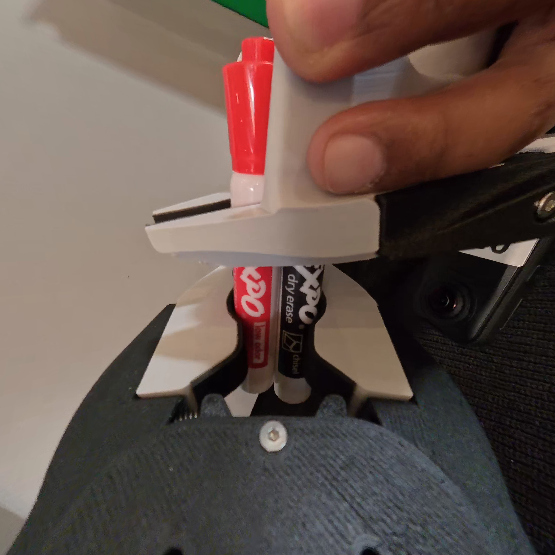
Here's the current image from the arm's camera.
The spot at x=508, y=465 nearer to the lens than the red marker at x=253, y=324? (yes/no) No
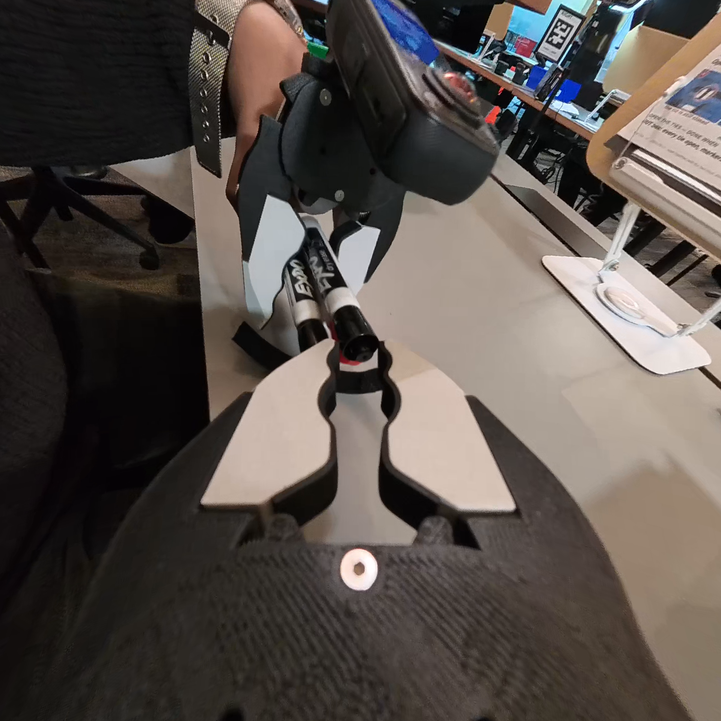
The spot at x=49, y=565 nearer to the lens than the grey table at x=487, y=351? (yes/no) Yes
